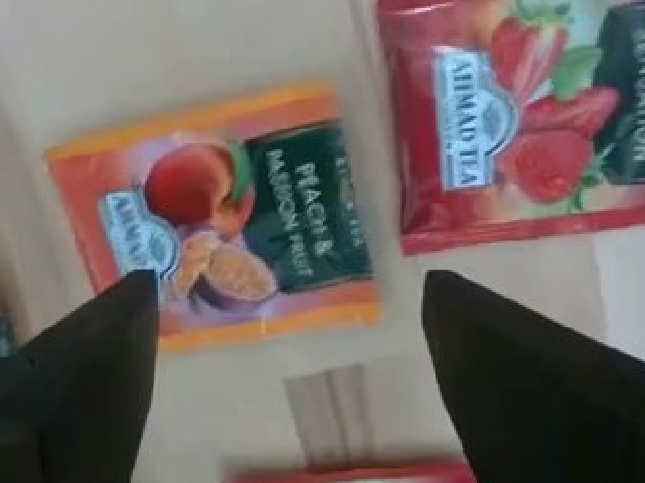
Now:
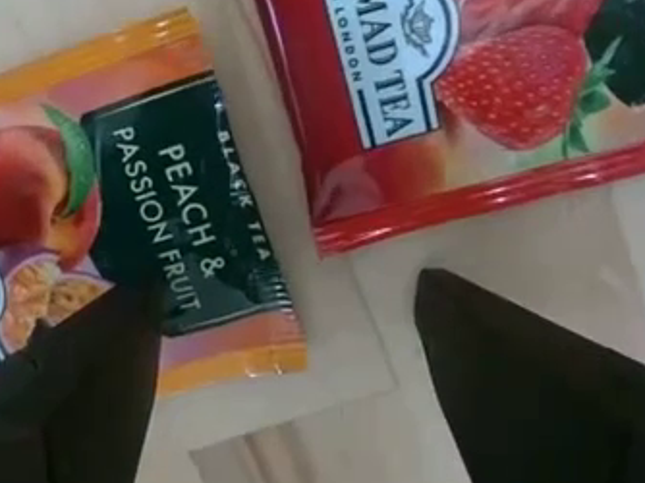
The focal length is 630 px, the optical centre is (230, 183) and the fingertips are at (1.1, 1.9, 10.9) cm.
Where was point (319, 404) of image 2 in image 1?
[384, 352]
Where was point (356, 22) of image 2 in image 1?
[454, 113]
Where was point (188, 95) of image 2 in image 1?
[320, 133]
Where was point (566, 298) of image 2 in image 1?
[557, 301]
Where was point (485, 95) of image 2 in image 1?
[526, 168]
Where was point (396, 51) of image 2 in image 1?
[475, 134]
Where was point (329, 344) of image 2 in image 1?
[399, 311]
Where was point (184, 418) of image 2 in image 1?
[284, 353]
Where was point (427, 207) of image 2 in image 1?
[478, 232]
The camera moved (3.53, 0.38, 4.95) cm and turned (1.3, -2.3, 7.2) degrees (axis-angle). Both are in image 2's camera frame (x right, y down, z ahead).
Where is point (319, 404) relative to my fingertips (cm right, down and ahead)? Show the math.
In image 1: (384, 352)
Lens distortion: small
Without the rotation = (384, 352) rotated by (-1.3, 2.3, -7.2) degrees = (433, 347)
Shift in x = 433 - 319 = 114 px
Pixels from centre = 433 - 230 = 203 px
Depth = (focal length * move right - pixels from centre * move ahead) / shift = (630 * 3.53 - 203 * 4.95) / 114 = (2223.9 - 1004.85) / 114 = 1219.05 / 114 = 10.7 cm
Right of the camera = (x - centre x) * depth / focal length = (319 - 230) * 10.7 / 630 = 1.5 cm
Down from the camera = (y - centre y) * depth / focal length = (404 - 183) * 10.7 / 630 = 3.8 cm
From the fingertips = (right, down, depth) - fingertips = (1.5, 3.8, 10.7) - (1.1, 1.9, 10.9) = (0.4, 1.9, -0.2) cm
Between the fingers? maybe
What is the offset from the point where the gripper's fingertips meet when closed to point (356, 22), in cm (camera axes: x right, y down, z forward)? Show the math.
In image 1: (454, 113)
Lens distortion: small
Without the rotation = (454, 113) rotated by (-1.3, 2.3, -7.2) degrees = (472, 97)
Shift in x = 472 - 356 = 116 px
Pixels from centre = 472 - 230 = 242 px
Depth = (focal length * move right - pixels from centre * move ahead) / shift = (630 * 3.53 - 242 * 4.95) / 116 = (2223.9 - 1197.9) / 116 = 1026 / 116 = 8.8 cm
Right of the camera = (x - centre x) * depth / focal length = (356 - 230) * 8.8 / 630 = 1.8 cm
Down from the camera = (y - centre y) * depth / focal length = (22 - 183) * 8.8 / 630 = -2.2 cm
From the fingertips = (right, down, depth) - fingertips = (1.8, -2.2, 8.8) - (1.1, 1.9, 10.9) = (0.7, -4.1, -2.1) cm
Between the fingers? no
